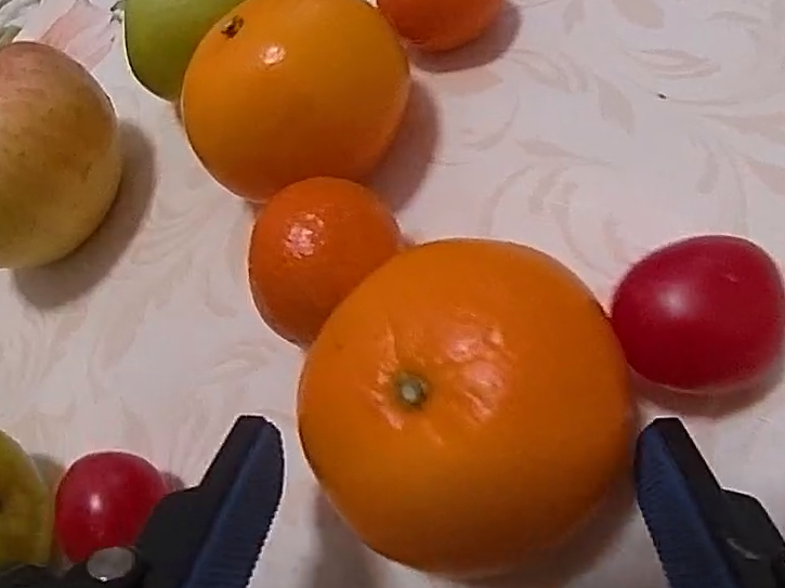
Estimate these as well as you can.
(1) Estimate the width of the large orange @ <465, 407>: is it above 7 cm?
Solution: No.
(2) The large orange @ <465, 407> is the target. Which way does the red plum-like fruit @ <700, 311> have to move in the image to reach it, right or left?
Solution: left
(3) In comparison with the mandarin, is the red plum-like fruit @ <700, 311> positioned left or right in the photo?
Solution: right
(4) The mandarin remains still. In the picture, must the large orange @ <465, 407> travel down or up to get to it?
Solution: up
